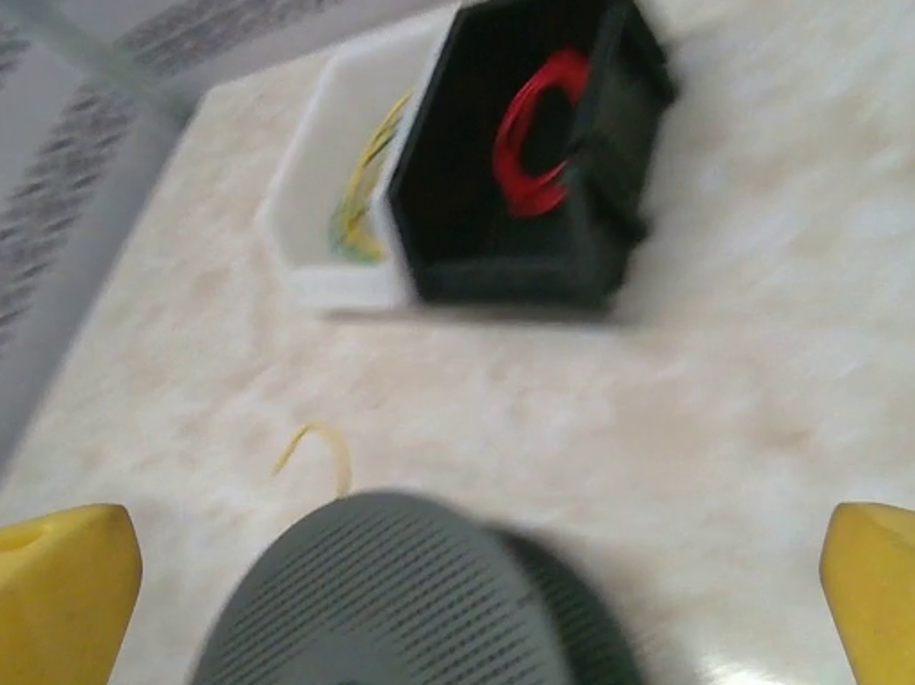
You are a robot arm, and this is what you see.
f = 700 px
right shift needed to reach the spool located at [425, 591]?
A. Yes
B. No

B. No

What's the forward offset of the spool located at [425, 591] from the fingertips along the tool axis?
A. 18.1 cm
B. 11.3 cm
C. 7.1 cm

B. 11.3 cm

